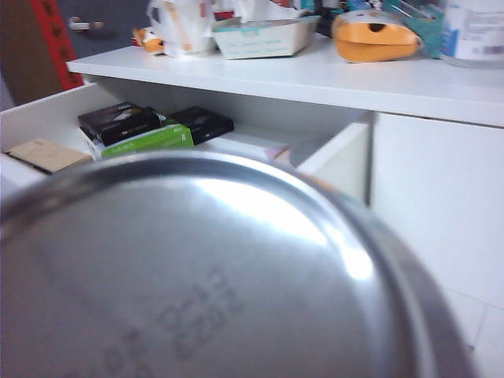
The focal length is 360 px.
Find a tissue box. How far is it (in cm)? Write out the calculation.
Pixel: (282, 37)
Edges: (215, 38), (311, 36)
Span in the image = sqrt((311 - 215)^2 + (38 - 36)^2) = 96 px
Physical span ≈ 13.9 cm
Depth = focal length * physical span / span in the image = 360 * 13.9 / 96 = 52.1 cm
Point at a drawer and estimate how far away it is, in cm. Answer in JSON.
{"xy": [270, 125], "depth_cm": 65.5}
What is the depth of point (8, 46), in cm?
148.9
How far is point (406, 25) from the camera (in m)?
0.414
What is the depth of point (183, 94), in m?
0.759
